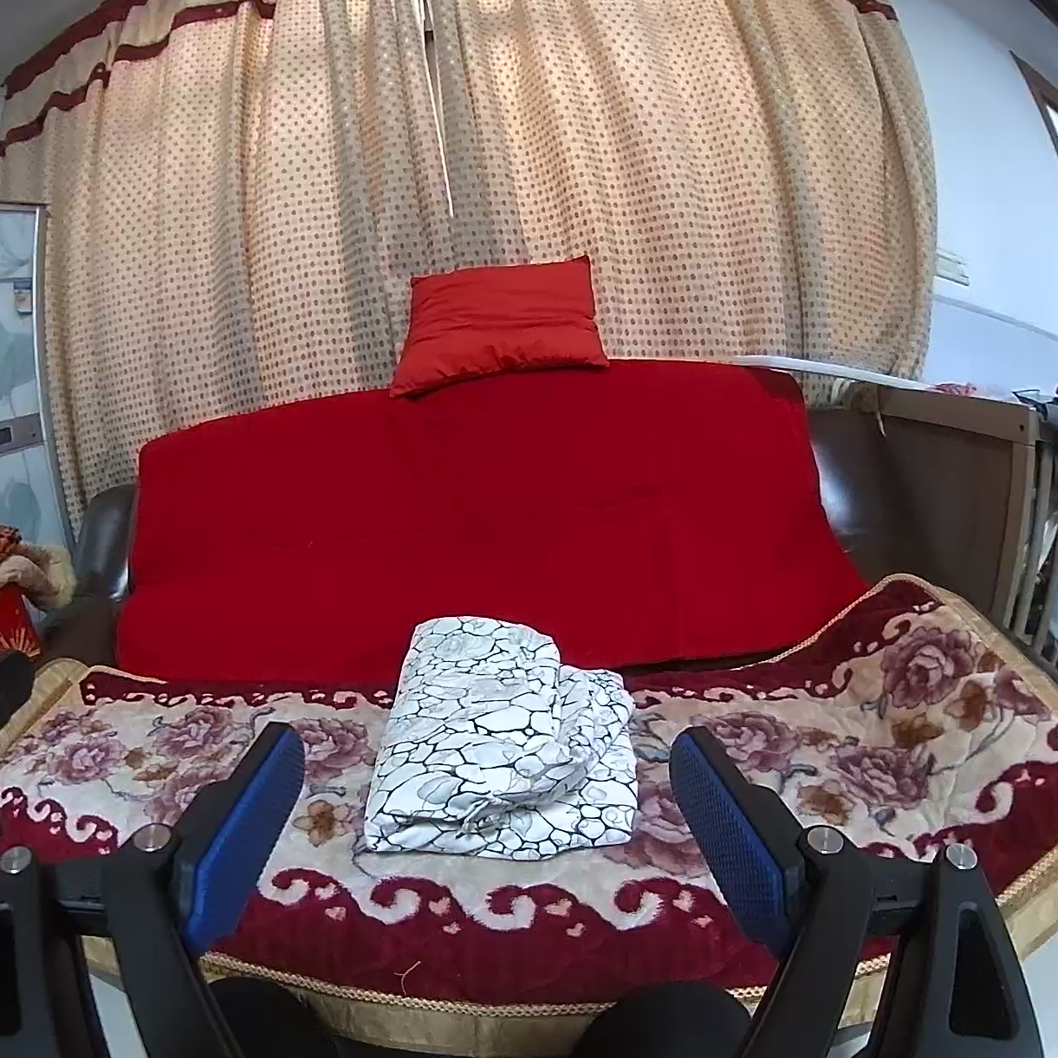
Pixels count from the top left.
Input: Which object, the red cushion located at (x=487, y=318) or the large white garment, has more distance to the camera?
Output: The red cushion.
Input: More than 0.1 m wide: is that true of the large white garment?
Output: Yes.
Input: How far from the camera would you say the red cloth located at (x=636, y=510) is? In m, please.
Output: 0.824 m.
